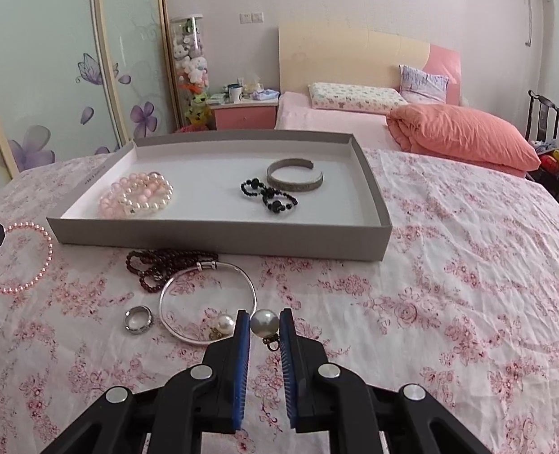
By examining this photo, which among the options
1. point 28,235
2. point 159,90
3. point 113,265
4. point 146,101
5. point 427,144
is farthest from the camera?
point 159,90

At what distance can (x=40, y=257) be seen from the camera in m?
0.218

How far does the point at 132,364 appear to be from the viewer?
14.1cm

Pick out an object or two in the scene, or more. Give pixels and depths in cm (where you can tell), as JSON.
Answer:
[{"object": "dull metal cuff", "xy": [296, 176], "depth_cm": 31.7}, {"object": "loose pearl", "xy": [226, 324], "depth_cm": 16.0}, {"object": "shallow grey cardboard tray", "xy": [221, 236], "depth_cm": 20.6}, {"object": "round pearl earring", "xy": [264, 321], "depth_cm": 11.2}, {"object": "small-beaded pink bracelet", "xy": [18, 258]}, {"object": "ring", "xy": [138, 320]}]

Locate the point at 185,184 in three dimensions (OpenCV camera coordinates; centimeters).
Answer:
(-11.0, -5.1, 31.2)

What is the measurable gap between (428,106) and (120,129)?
166.5 cm

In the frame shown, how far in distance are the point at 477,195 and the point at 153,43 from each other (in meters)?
2.191

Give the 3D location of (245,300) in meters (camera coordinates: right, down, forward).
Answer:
(-0.023, 0.051, 0.185)

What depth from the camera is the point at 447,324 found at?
0.526 ft

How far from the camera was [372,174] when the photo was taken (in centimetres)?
25.8

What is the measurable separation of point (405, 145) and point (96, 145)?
5.157 feet

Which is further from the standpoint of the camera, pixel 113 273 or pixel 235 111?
pixel 235 111

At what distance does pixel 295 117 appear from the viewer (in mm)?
1506

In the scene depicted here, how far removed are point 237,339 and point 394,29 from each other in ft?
7.924

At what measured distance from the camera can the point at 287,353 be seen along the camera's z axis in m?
0.083

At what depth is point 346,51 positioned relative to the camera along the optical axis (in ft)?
5.727

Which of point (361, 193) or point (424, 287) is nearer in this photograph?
point (424, 287)

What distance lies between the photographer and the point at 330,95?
1.619 meters
